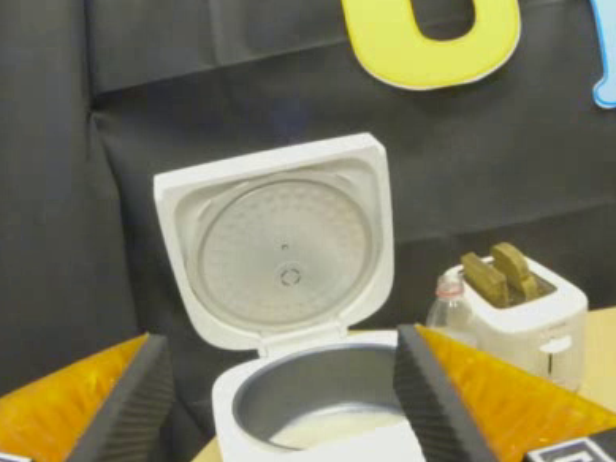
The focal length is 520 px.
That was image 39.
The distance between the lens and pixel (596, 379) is 61 cm.
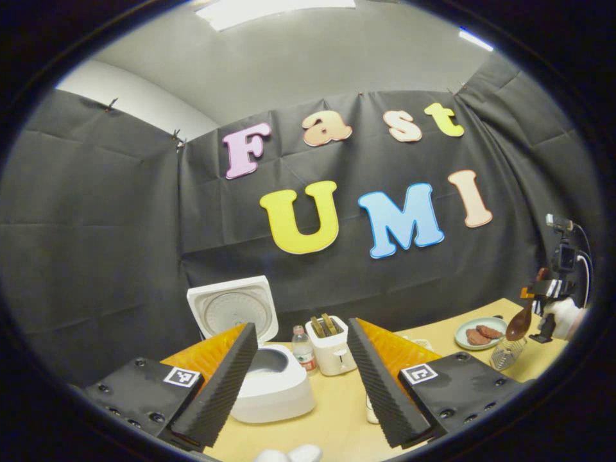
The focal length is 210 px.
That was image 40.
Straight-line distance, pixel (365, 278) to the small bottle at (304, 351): 46 cm.
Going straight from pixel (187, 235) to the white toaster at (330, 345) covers 97 cm.
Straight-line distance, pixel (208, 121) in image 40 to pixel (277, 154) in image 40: 244 cm.
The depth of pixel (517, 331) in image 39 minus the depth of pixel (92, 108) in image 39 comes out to -45 cm.
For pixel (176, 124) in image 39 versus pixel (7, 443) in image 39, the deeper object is pixel (176, 124) in image 39.
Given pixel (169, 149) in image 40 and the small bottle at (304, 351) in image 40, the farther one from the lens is pixel (169, 149) in image 40.
